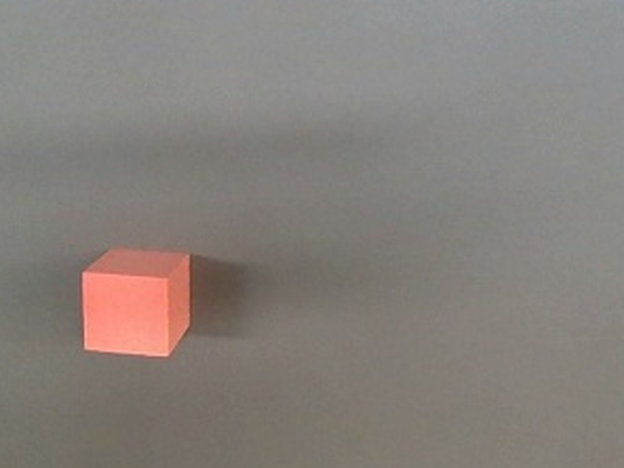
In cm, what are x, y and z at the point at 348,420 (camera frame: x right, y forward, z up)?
(3.0, 65.9, -14.9)

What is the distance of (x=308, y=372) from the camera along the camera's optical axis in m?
0.65

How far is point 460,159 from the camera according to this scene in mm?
590

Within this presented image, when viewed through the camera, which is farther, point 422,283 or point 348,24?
point 422,283

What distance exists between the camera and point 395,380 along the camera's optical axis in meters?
0.65

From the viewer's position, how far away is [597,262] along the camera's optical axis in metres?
0.60

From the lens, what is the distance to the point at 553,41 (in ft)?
1.83

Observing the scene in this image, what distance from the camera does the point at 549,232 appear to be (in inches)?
23.51

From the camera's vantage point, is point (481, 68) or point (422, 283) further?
point (422, 283)

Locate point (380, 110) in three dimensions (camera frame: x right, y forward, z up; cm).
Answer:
(5.0, 58.7, 8.9)

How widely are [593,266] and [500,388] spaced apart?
12.1cm

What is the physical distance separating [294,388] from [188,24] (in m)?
0.29

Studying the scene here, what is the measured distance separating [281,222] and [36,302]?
0.21m

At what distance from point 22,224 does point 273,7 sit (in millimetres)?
258

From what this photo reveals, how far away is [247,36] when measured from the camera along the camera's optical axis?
1.915ft

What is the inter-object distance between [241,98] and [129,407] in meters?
0.27

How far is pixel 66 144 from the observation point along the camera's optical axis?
2.043 feet

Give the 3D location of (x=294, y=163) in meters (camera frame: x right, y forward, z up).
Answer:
(-0.013, 0.605, 0.052)

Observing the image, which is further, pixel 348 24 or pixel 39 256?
pixel 39 256

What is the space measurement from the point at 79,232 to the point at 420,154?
0.882 feet

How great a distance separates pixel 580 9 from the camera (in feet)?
1.80
